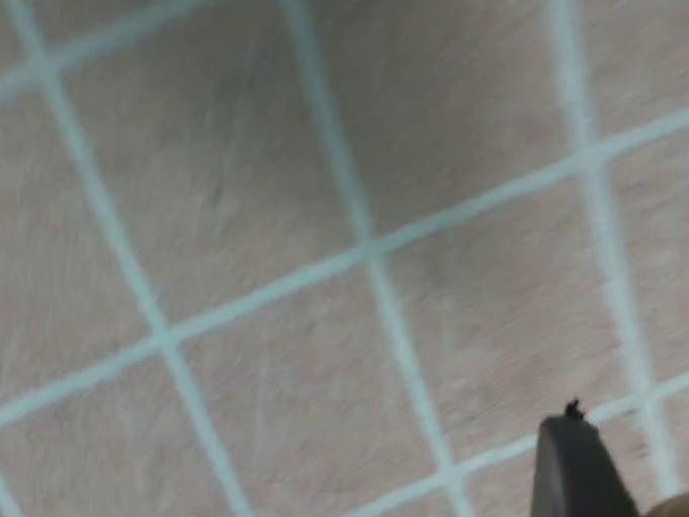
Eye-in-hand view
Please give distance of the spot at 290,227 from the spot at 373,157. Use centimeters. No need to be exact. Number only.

2

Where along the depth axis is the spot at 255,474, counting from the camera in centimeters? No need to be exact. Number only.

18

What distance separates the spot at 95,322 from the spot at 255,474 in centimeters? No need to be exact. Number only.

4

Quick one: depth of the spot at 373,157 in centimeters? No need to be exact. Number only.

16

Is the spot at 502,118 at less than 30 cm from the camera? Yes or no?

yes

